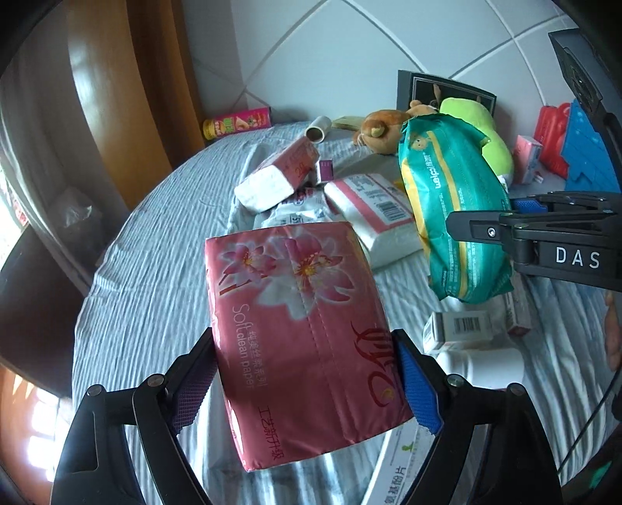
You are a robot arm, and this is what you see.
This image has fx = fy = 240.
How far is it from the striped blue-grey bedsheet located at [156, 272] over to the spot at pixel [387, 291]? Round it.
It's about 12 inches.
